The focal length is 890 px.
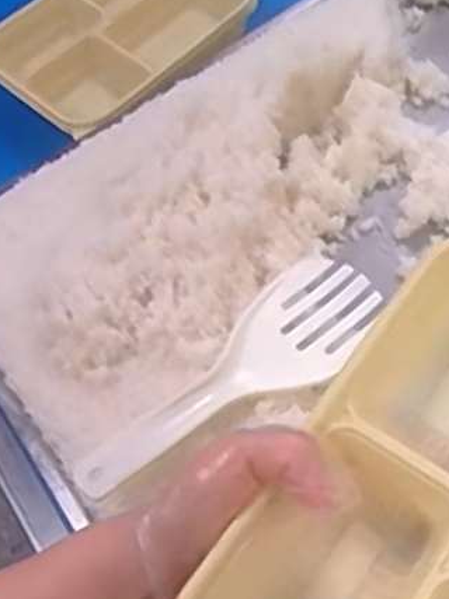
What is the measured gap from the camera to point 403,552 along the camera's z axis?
1.225ft

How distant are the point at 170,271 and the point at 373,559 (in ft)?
0.986

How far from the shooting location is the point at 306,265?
640 millimetres

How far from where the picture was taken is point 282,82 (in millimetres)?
717

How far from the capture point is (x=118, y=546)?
1.179ft

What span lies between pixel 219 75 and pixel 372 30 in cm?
13.7

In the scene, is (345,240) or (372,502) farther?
(345,240)

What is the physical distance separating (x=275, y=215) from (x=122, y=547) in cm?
36.1

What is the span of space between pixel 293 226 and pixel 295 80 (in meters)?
0.127

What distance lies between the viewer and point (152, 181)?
0.681m

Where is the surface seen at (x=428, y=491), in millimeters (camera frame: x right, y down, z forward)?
(87, 82, 374)

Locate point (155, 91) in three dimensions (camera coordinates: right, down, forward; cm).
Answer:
(-5.9, -18.1, 78.0)

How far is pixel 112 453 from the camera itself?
1.843 feet

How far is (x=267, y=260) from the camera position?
0.661m

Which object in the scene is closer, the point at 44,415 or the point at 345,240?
the point at 44,415

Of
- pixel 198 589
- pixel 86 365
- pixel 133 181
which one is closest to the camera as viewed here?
pixel 198 589

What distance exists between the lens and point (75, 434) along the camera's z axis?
0.632 m

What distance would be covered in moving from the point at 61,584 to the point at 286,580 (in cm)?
9.0

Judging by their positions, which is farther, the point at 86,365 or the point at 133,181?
the point at 133,181

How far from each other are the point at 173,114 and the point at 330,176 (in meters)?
0.144

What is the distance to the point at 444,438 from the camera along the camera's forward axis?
391 mm

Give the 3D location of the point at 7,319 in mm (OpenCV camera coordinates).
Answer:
(-160, 14, 686)

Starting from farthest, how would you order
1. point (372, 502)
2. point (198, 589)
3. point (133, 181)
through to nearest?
point (133, 181) → point (372, 502) → point (198, 589)
